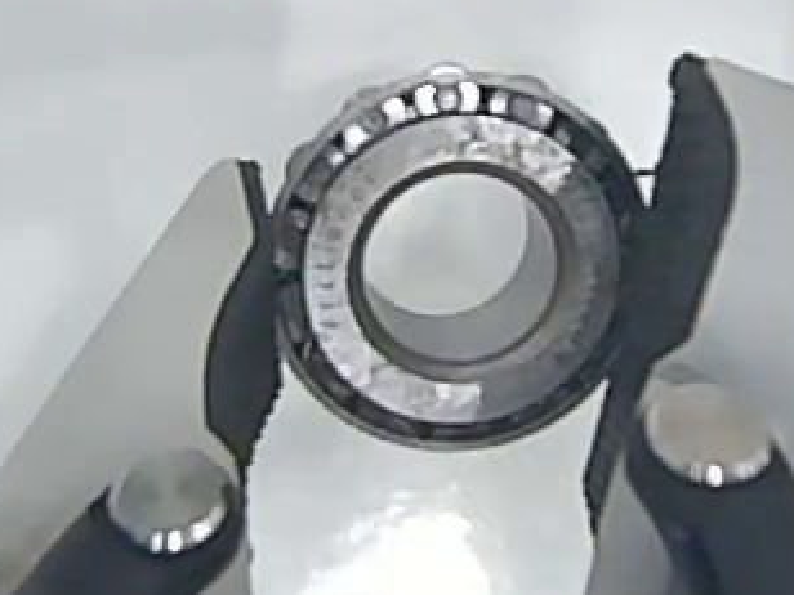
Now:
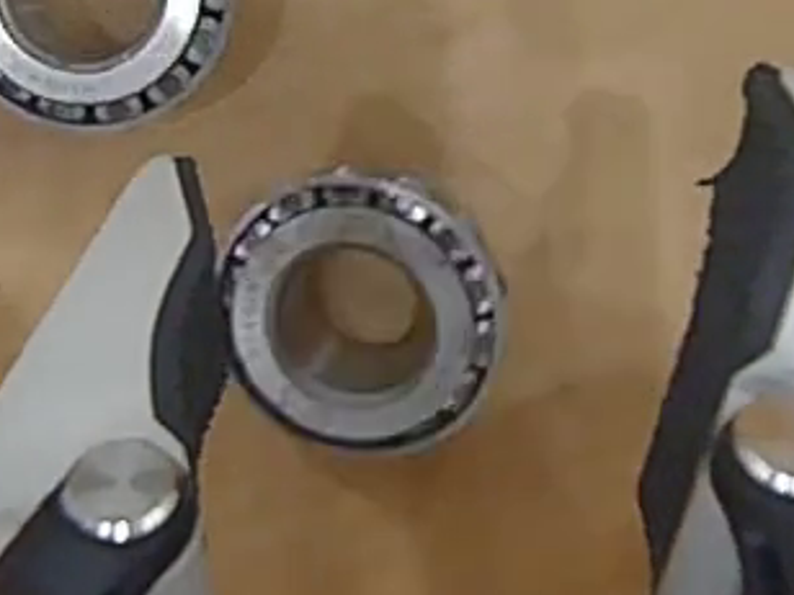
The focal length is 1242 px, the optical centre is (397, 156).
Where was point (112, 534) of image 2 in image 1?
on the gripper
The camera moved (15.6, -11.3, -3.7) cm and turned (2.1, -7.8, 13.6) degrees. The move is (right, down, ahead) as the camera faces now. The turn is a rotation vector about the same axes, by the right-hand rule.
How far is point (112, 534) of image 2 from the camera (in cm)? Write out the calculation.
Match in image 1: it moves with the camera, so can't triangulate
Depth ≈ 8.3 cm
